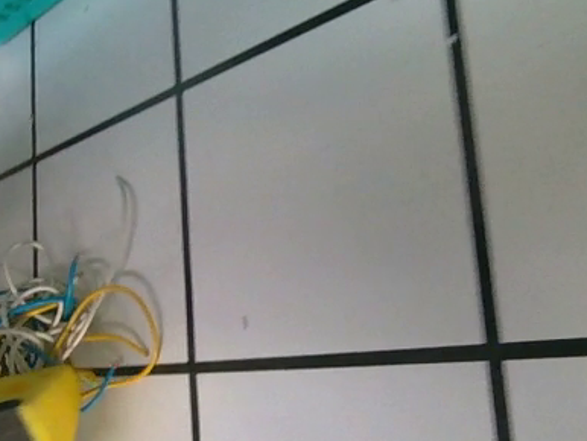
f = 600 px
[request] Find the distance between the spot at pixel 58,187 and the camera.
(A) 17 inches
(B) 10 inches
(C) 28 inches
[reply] B
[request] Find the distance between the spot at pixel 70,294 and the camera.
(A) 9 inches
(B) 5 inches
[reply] A
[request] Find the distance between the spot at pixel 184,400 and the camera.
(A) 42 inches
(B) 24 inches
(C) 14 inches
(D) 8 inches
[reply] D
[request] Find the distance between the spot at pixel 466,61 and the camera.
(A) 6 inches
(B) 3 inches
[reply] A
